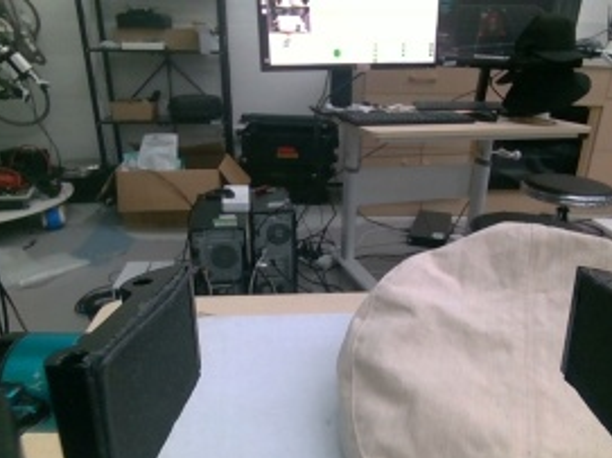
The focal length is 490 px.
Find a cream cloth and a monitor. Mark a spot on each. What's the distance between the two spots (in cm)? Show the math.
Cream cloth: at (484, 456), depth ≈ 21.9 cm
Monitor: at (319, 34), depth ≈ 155.5 cm
Gap in the image plane ≈ 84.1 cm
Depth gap = 155.5 − 21.9 = 133.6 cm
Straight-line distance = √(gap in the image plane² + depth gap²) = √(84.1² + 133.6²) = 157.9 cm
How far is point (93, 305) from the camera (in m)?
1.737
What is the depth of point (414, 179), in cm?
197.6
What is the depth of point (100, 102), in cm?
282.4
